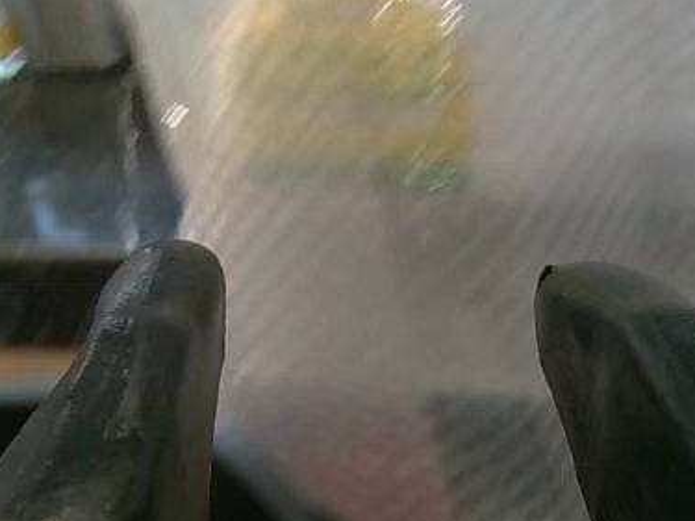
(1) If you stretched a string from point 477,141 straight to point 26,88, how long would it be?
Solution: approximately 0.677 meters
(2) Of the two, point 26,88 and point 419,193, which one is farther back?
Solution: point 26,88
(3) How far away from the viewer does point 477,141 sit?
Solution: approximately 0.223 meters
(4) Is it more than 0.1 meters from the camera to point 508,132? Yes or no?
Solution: yes
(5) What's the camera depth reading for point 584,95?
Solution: approximately 0.215 meters
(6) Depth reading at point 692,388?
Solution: approximately 0.069 meters
